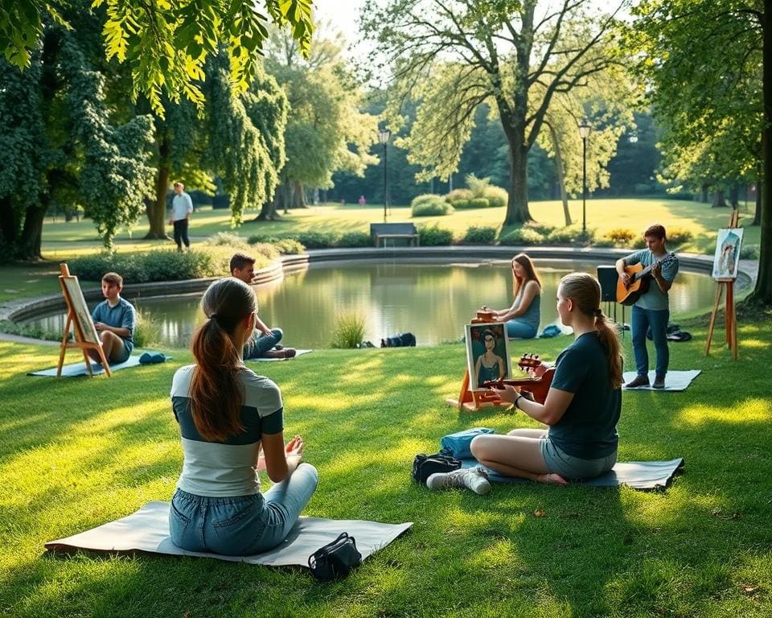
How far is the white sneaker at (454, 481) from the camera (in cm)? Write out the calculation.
Edge pixels: (426, 479), (491, 485)
Physical span across the line of sight ≈ 39.0 cm
Span in pixels = sqrt((491 - 426)^2 + (485 - 479)^2) = 65 px
Focal length ≈ 830 px
Distance = focal length * physical span / span in pixels = 830 * 39.0 / 65 = 498.0 cm
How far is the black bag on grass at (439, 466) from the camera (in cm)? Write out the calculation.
Edge pixels: (414, 481), (460, 460)
Physical span across the line of sight ≈ 31.2 cm
Span in pixels = sqrt((460 - 414)^2 + (481 - 460)^2) = 51 px
Distance = focal length * physical span / span in pixels = 830 * 31.2 / 51 = 507.8 cm
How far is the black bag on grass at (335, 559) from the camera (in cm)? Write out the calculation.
Edge pixels: (311, 573), (355, 542)
Physical span across the line of sight ≈ 24.3 cm
Span in pixels = sqrt((355 - 311)^2 + (573 - 542)^2) = 54 px
Distance = focal length * physical span / span in pixels = 830 * 24.3 / 54 = 373.5 cm
